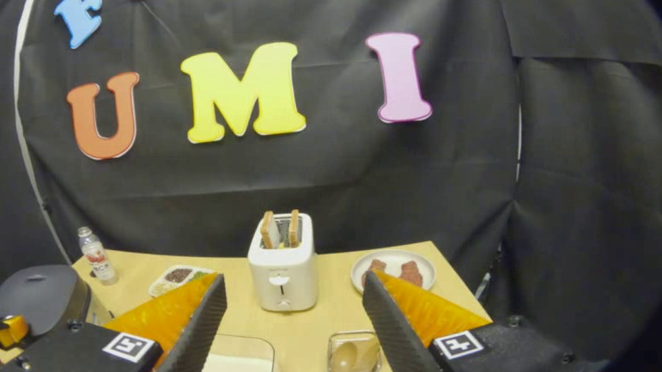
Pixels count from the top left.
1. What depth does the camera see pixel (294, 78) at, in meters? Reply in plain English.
About 0.737 meters from the camera.
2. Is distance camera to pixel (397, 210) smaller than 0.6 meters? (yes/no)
no
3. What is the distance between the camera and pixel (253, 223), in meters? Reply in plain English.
Around 0.828 meters.
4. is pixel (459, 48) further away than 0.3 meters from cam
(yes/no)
yes
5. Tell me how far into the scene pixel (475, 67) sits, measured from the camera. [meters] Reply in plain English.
The depth is 0.752 meters.
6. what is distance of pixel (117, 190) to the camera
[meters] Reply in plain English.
About 0.725 meters.
